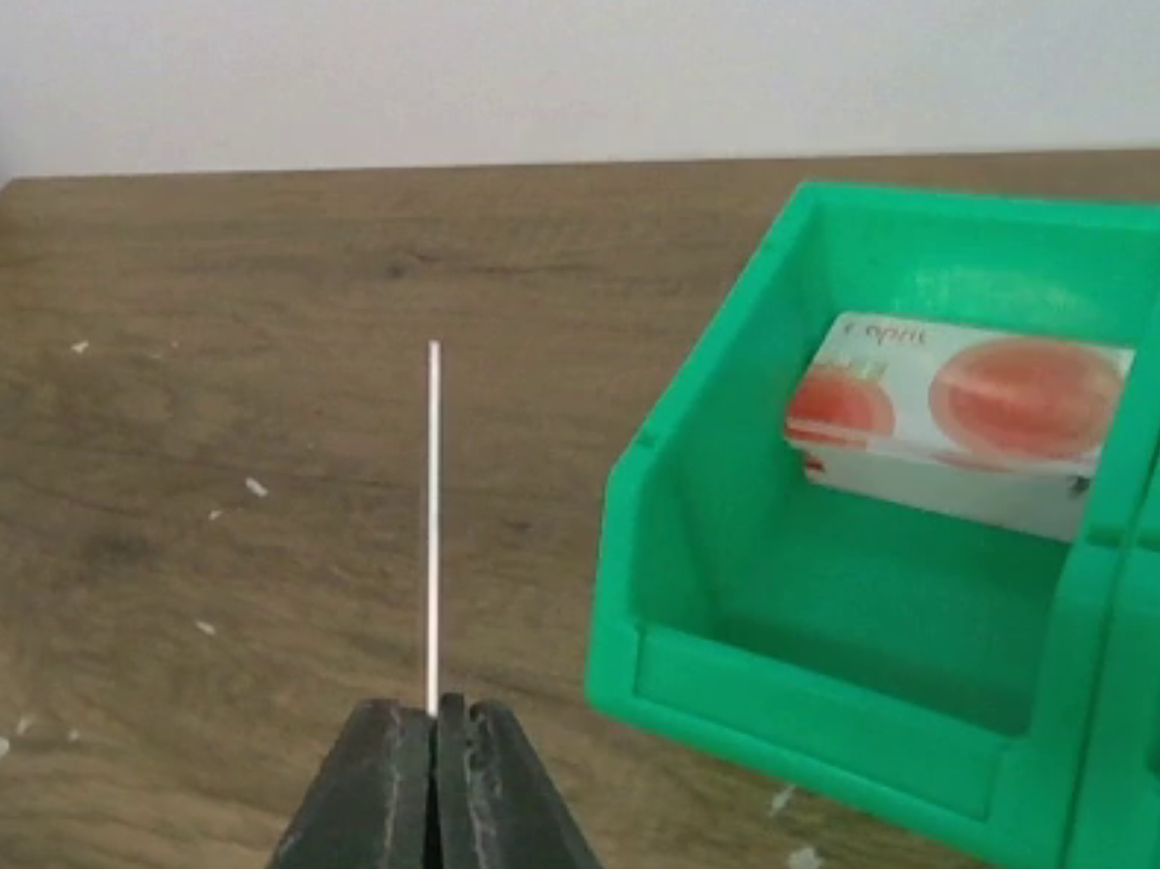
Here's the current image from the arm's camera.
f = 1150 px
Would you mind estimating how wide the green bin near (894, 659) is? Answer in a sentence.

The green bin near (894, 659) is roughly 11.9cm across.

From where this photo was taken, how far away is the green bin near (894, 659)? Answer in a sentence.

The camera's distance to the green bin near (894, 659) comes out to 32.7cm.

